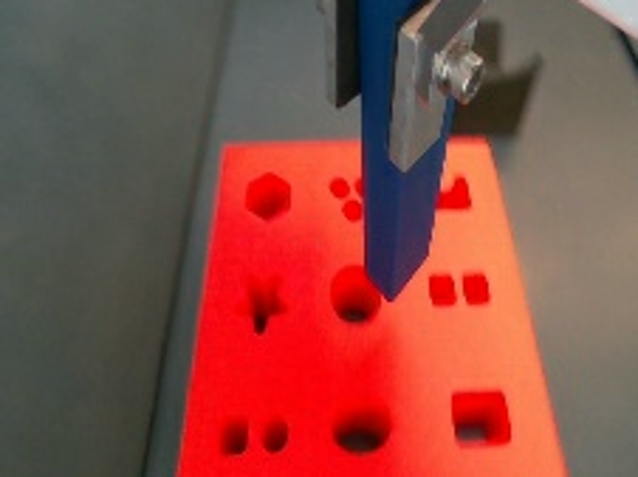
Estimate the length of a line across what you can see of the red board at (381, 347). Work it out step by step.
Real size ≈ 22.8 cm
Endpoints: (197, 352), (535, 343)
Size in the image = √((535 - 197)² + (352 - 343)²) = 338 px
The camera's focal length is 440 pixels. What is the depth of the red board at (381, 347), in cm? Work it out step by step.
Distance = focal length · real size / size in the image = 440 · 22.8 / 338 = 29.7 cm
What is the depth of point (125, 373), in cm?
30.9
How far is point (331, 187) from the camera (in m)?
0.364
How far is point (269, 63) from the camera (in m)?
0.510
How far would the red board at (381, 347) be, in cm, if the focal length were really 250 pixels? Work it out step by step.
Distance = focal length · real size / size in the image = 250 · 22.8 / 338 = 16.9 cm
